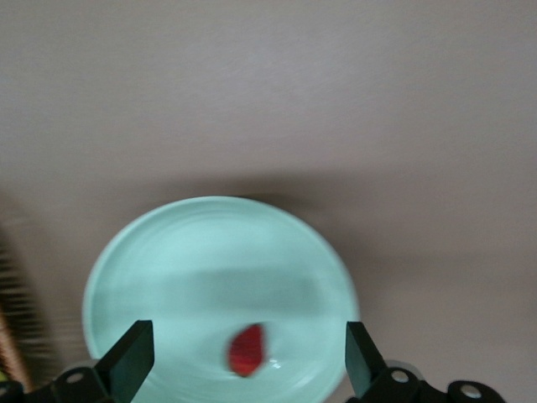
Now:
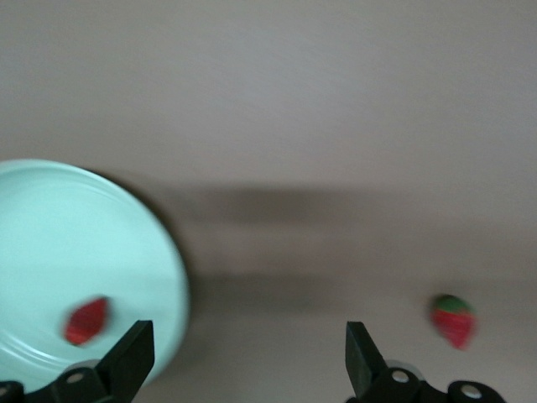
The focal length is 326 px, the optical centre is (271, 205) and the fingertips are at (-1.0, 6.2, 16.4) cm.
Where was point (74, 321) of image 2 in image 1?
[235, 355]
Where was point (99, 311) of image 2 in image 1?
[257, 340]
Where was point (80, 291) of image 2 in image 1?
[231, 322]
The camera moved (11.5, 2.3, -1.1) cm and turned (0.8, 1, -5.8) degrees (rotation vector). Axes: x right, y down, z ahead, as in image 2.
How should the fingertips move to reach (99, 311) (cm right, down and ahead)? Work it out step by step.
Same point in image 1: (257, 340)
Lens distortion: small
Without the rotation = (257, 340) rotated by (-0.8, -1, 5.8) degrees = (237, 343)
Disparity in x = 237 − 99 = 138 px
Pixels from centre = 237 − 271 = -34 px
Depth = (focal length × move right − pixels from centre × move ahead) ÷ disparity = (326 × 11.5 − (-34) × (-1.1)) ÷ 138 = (3749 − 37.4) ÷ 138 = 3711.6 ÷ 138 = 26.9 cm
Right of the camera ≈ -14.3 cm
Down from the camera ≈ 8.9 cm
Offset = (right, down, depth) − fingertips = (-14.3, 8.9, 26.9) − (-1.0, 6.2, 16.4) = (-13.3, 2.7, 10.5) cm
Between the fingers? no
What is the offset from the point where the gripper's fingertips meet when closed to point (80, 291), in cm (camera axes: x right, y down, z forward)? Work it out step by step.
Same point in image 1: (231, 322)
Lens distortion: small
Without the rotation = (231, 322) rotated by (-0.8, -1, 5.8) degrees = (213, 322)
Disparity in x = 213 − 80 = 133 px
Pixels from centre = 213 − 271 = -58 px
Depth = (focal length × move right − pixels from centre × move ahead) ÷ disparity = (326 × 11.5 − (-58) × (-1.1)) ÷ 133 = (3749 − 63.8) ÷ 133 = 3685.2 ÷ 133 = 27.7 cm
Right of the camera = (x − centre x) × depth ÷ focal length = (80 − 271) × 27.7 ÷ 326 = -16.2 cm
Down from the camera = (y − centre y) × depth ÷ focal length = (291 − 205) × 27.7 ÷ 326 = 7.3 cm
Offset = (right, down, depth) − fingertips = (-16.2, 7.3, 27.7) − (-1.0, 6.2, 16.4) = (-15.2, 1.1, 11.3) cm
Between the fingers? no
